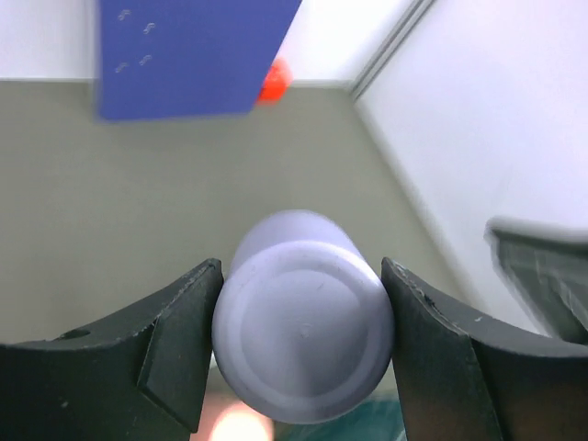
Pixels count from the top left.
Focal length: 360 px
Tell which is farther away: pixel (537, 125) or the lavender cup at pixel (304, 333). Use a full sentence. Comparing how far pixel (537, 125) and the lavender cup at pixel (304, 333) are from the camera, the farther is pixel (537, 125).
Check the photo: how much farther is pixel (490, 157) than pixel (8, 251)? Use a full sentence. Relative to the camera, pixel (490, 157) is deeper than pixel (8, 251) by 27.7 centimetres.
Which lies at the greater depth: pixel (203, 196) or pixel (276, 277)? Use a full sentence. Measured from the camera, the farther of pixel (203, 196) and pixel (276, 277) is pixel (203, 196).
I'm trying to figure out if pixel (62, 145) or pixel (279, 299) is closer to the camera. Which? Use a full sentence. Between pixel (62, 145) and pixel (279, 299), the one more in the foreground is pixel (279, 299).
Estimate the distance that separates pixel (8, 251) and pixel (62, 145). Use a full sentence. Pixel (8, 251) and pixel (62, 145) are 18.0 centimetres apart.
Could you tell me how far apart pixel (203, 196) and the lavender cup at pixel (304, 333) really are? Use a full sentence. The 3D distance between pixel (203, 196) and the lavender cup at pixel (304, 333) comes to 52.9 centimetres.
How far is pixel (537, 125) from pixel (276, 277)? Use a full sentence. The direct distance between pixel (537, 125) and pixel (276, 277) works out to 71.6 centimetres.
